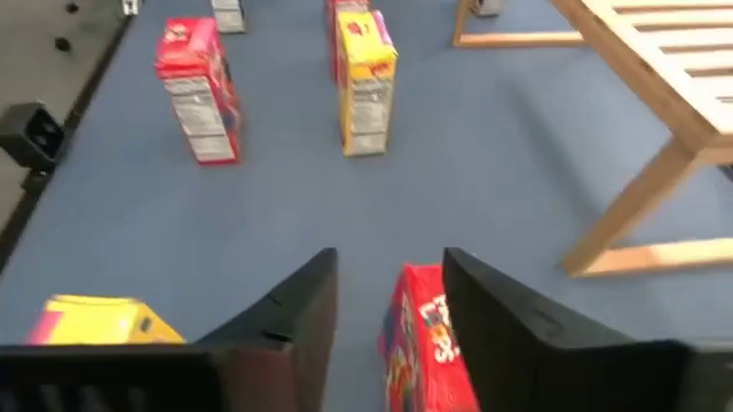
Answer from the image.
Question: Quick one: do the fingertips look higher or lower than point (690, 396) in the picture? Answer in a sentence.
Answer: In the picture, the fingertips appear higher than point (690, 396).

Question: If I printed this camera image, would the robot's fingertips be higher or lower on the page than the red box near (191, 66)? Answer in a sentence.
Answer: In the camera image, the robot's fingertips appear lower than the red box near (191, 66).

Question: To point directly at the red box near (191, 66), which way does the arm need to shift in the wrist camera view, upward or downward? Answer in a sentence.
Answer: To face the red box near (191, 66) head-on, the arm should shift in its camera frame up.

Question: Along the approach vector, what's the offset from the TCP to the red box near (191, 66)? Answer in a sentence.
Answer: For the fingertips to be even with the red box near (191, 66), the arm must advance 217 mm.

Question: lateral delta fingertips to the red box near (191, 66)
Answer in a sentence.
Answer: The lateral move that lines the hand up with the red box near (191, 66) is 147 mm left.

